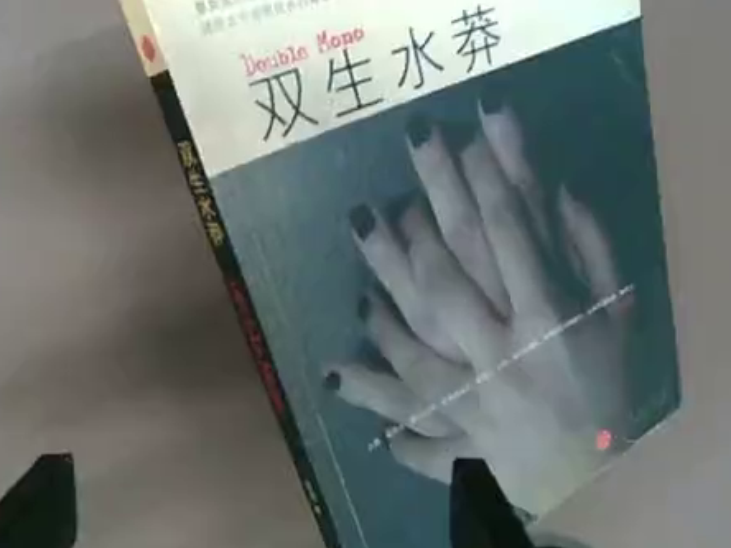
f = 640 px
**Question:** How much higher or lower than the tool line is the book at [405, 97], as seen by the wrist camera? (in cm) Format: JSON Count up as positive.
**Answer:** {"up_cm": 9.3}

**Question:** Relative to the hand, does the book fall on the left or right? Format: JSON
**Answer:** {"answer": "right"}

